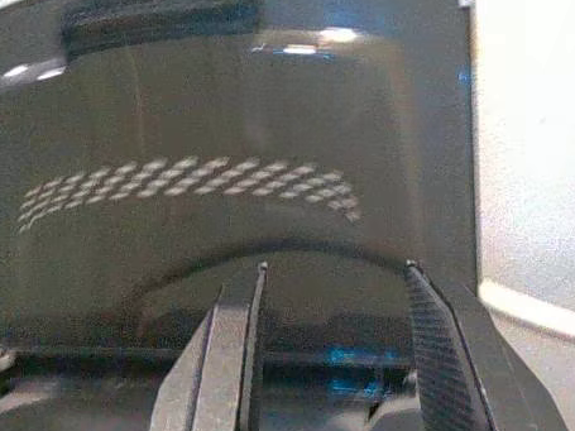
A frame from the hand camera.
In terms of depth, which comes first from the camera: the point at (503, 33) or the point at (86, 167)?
the point at (86, 167)
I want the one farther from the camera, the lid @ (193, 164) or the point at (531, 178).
the point at (531, 178)
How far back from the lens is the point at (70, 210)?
40.2 cm
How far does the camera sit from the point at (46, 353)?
41.8 cm
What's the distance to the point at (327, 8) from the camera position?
33.1 cm
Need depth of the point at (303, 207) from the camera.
35.9 cm
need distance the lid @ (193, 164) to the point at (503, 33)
31.5 cm
